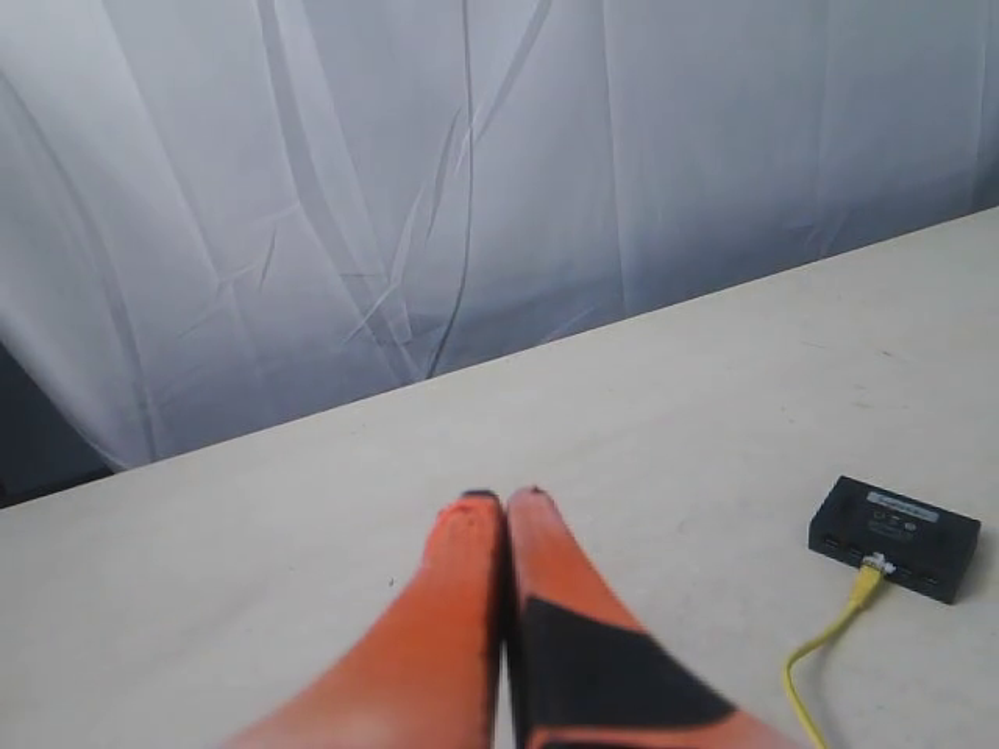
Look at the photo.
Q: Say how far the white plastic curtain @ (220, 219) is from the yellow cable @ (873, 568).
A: ~22.7 in.
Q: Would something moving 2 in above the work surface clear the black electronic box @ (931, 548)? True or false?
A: True.
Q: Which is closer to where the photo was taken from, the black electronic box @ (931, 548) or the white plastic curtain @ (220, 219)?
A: The black electronic box.
